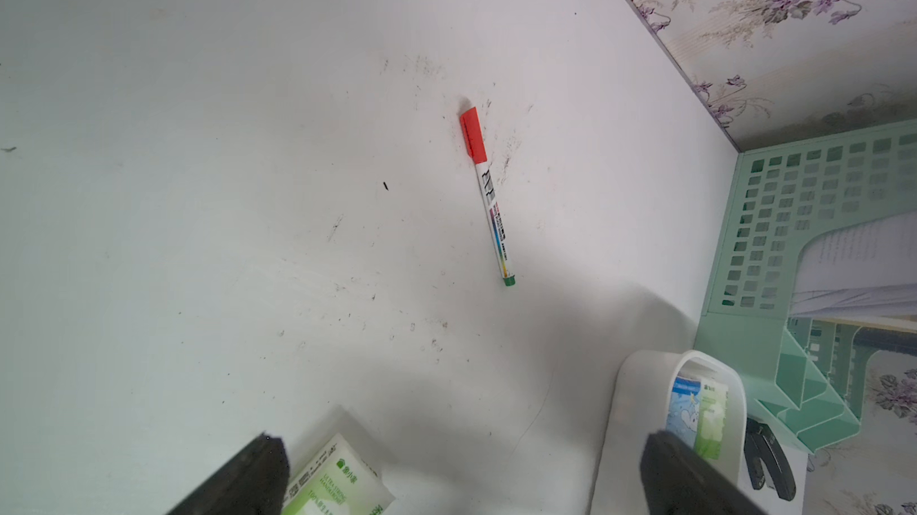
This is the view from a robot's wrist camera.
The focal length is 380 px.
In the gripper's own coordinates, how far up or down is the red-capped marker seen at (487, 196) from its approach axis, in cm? down by 2.7 cm
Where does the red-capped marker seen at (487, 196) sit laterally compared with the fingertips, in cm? right by 1.7 cm
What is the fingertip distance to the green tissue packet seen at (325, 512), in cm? 18.6 cm
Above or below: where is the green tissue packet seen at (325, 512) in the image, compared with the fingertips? below
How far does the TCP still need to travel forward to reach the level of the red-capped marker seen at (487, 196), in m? 0.235 m
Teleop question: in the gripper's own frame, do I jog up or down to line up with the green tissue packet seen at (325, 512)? down
